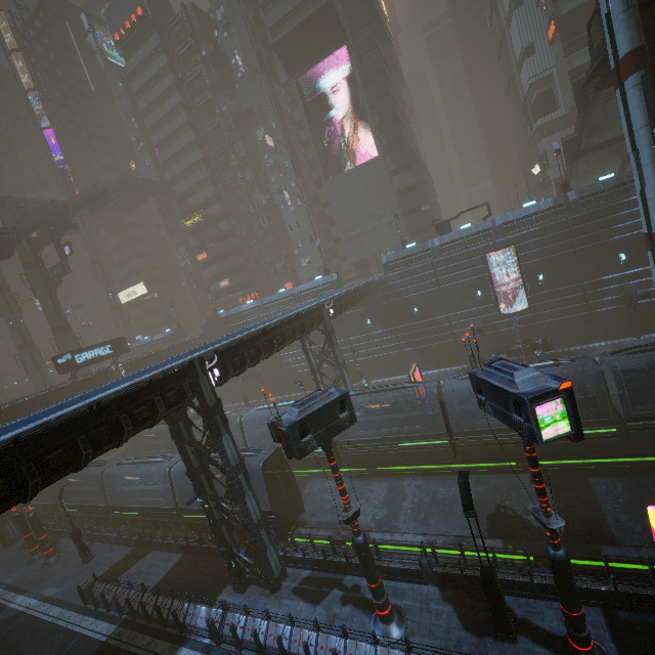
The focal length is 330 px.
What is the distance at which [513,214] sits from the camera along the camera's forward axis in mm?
31422

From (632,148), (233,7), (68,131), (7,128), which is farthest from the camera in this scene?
(7,128)

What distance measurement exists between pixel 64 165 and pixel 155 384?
78.6m

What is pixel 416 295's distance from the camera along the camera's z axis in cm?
3616

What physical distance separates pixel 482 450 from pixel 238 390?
127 ft

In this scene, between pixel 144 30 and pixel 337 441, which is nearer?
pixel 337 441

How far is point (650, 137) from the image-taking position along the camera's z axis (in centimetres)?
1645

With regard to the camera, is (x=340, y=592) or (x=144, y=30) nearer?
(x=340, y=592)

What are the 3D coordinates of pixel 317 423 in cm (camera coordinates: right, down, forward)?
(-33, 323, 1105)

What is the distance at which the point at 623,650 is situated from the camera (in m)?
9.84

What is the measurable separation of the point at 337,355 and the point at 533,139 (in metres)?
48.1

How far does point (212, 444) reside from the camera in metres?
16.1

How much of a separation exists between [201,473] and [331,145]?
65.6 meters

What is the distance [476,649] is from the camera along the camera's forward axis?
11.0m

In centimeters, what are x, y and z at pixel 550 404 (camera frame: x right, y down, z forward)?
(510, 177, 750)

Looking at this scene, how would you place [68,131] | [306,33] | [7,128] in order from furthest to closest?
[7,128], [68,131], [306,33]

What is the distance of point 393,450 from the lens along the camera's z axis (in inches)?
872

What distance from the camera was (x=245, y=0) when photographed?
5034 cm

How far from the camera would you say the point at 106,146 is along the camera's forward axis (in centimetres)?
6756

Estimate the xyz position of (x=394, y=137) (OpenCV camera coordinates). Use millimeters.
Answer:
(9371, -26539, 45781)

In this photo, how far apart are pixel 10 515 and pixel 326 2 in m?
63.8

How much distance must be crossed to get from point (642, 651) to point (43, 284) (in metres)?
60.9

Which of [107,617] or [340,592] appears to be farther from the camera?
[107,617]
